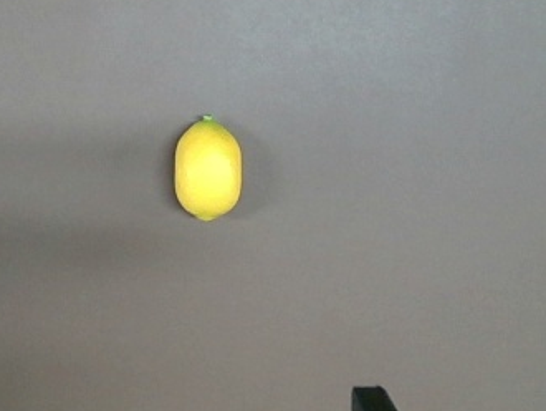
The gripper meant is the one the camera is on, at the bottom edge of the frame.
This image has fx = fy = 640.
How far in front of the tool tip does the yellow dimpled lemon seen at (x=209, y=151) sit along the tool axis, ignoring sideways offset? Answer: Roughly 39 centimeters.
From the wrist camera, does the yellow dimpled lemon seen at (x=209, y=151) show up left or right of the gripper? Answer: Right, no doubt.
